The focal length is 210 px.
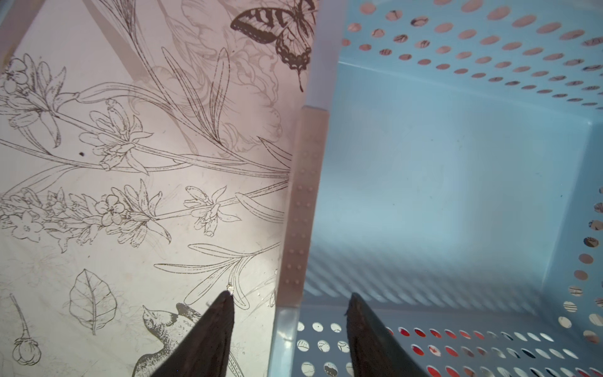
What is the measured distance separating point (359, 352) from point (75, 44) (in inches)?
9.17

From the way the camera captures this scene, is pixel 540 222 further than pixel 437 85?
Yes

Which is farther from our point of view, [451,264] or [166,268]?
[451,264]

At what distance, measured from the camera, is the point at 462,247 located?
7.70 inches

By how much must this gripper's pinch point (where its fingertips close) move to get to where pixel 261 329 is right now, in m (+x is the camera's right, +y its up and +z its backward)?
(-0.025, -0.067, -0.087)

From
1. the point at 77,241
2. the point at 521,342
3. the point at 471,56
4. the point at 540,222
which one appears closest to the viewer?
the point at 471,56

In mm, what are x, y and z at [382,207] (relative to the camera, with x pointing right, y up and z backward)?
(79, -18, -183)

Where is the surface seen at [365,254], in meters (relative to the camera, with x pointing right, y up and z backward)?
(0.065, -0.057, -0.185)

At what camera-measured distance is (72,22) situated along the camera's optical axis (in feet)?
0.46

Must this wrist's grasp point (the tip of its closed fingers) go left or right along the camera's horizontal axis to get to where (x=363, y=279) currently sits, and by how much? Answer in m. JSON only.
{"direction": "right", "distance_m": 0.064}

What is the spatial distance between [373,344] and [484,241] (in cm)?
20.3

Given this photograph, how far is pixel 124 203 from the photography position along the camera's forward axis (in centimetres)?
15.6

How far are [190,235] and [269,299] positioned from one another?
0.08m

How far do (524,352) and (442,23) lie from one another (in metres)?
0.24

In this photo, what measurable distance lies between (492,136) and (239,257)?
0.24 meters

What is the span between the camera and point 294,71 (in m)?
0.16

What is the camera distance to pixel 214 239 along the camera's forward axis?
0.17 meters

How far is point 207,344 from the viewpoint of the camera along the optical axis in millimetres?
68

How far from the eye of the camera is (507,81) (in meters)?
0.16

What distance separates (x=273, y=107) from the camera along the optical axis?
0.532 ft

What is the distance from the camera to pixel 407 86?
0.17 m

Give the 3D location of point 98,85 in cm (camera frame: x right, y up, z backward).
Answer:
(-13.2, 6.4, -14.5)

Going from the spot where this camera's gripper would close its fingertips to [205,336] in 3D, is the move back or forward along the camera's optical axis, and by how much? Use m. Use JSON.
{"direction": "back", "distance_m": 0.027}

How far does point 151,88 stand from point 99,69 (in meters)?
0.03

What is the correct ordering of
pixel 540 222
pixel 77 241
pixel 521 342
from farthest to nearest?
pixel 540 222
pixel 521 342
pixel 77 241

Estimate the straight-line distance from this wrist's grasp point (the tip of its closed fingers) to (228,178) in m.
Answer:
0.10

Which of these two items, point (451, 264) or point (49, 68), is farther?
point (451, 264)
